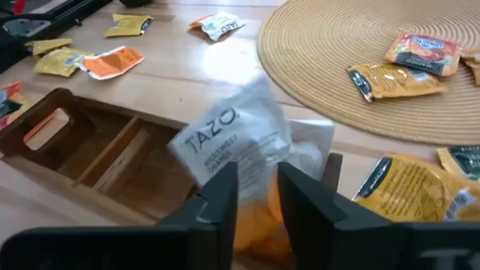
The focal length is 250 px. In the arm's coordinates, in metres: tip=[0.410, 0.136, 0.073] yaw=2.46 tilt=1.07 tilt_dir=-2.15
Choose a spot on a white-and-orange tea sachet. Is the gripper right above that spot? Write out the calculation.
White-and-orange tea sachet: at (233, 142)
Spot straight below the gripper: (263, 178)
Offset right in the image ≈ -0.011 m
Offset up in the image ≈ 0.014 m
Image right, in the arm's axes = (cos(yaw), sin(yaw)) = (cos(2.46), sin(2.46)) = (-0.777, 0.630)
Image up, in the arm's axes = (-sin(yaw), cos(yaw)) = (-0.630, -0.777)
Move = offset right × image right + offset up × image up = -0.011 × (-0.777, 0.630) + 0.014 × (-0.630, -0.777) = (0.000, -0.018) m
New position = tip + move = (0.410, 0.136) + (0.000, -0.018) = (0.410, 0.118) m
Length of the move = √(0.000² + (-0.018)²) = 0.018 m
Lined up (within 0.02 m)? 0.018 < 0.02, so yes
